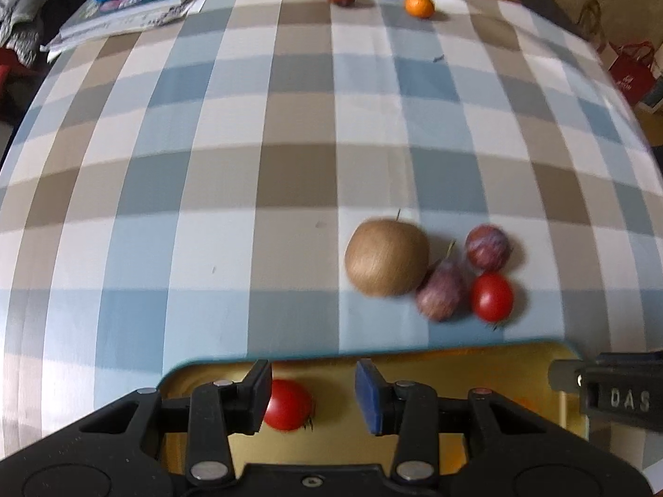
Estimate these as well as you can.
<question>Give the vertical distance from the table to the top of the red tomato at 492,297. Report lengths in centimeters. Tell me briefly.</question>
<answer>Its top is 3.0 cm up.</answer>
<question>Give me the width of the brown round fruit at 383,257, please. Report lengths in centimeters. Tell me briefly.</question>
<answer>About 5.4 cm across.</answer>
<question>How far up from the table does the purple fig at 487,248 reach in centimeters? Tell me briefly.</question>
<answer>It's 3.3 cm tall.</answer>
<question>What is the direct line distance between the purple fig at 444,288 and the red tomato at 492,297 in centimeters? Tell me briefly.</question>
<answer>Straight line: 3.8 cm.</answer>
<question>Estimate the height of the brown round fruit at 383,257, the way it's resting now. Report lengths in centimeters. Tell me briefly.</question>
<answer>It stands 4.7 cm high.</answer>
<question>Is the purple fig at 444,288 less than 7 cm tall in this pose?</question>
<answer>yes</answer>
